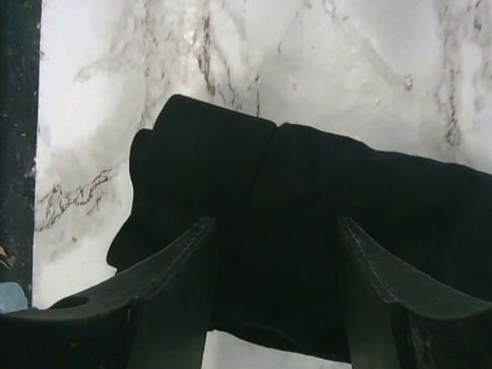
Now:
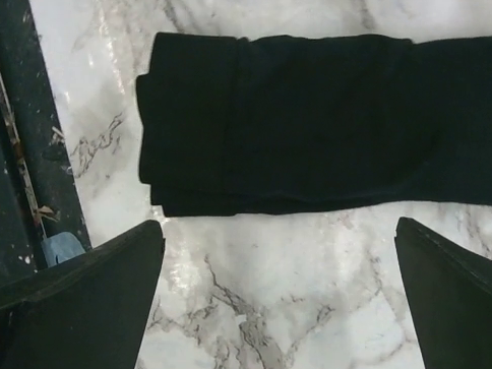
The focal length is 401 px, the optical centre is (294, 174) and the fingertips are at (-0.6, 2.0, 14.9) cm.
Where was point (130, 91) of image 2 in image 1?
[128, 147]
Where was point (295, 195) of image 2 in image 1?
[288, 336]
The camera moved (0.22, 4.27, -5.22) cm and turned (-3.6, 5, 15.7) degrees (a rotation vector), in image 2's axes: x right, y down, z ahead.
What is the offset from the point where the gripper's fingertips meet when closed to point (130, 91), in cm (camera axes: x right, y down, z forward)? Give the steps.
In image 1: (128, 147)
Lens distortion: small
With the camera's turn undone = (128, 147) rotated by (3.6, -5, -15.7) degrees = (81, 173)
Parallax in y = 173 - 91 = 82 px
Pixels from centre = 173 - 174 = -1 px
Depth = (focal length × move down - pixels from centre × move ahead) / parallax = (401 × 4.27 - (-1) × (-5.22)) / 82 = (1712.27 - 5.22) / 82 = 1707.05 / 82 = 20.8 cm
Right of the camera = (x - centre x) × depth / focal length = (130 - 294) × 20.8 / 401 = -8.5 cm
Down from the camera = (y - centre y) × depth / focal length = (91 - 174) × 20.8 / 401 = -4.3 cm
Offset = (right, down, depth) - fingertips = (-8.5, -4.3, 20.8) - (-0.6, 2.0, 14.9) = (-7.9, -6.3, 5.9) cm
Between the fingers? no
